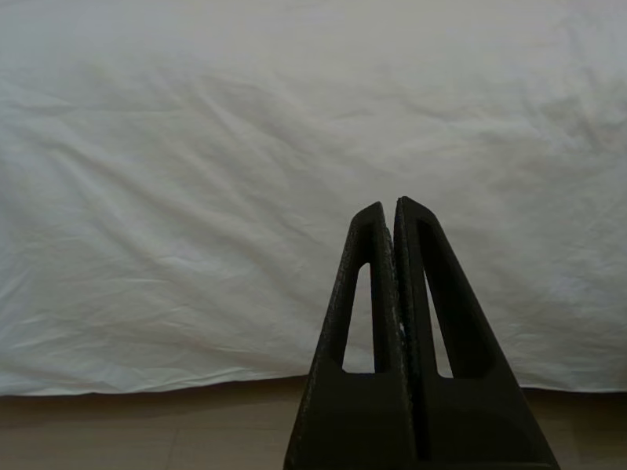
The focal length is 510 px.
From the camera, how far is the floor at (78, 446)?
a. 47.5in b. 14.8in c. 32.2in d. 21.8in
c.
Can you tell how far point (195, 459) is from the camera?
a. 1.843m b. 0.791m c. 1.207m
b.
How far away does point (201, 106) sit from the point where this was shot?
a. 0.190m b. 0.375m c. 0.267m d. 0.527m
d.
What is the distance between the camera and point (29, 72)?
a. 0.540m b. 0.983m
a.
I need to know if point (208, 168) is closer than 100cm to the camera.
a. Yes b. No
a.
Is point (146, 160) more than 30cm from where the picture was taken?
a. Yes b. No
a.
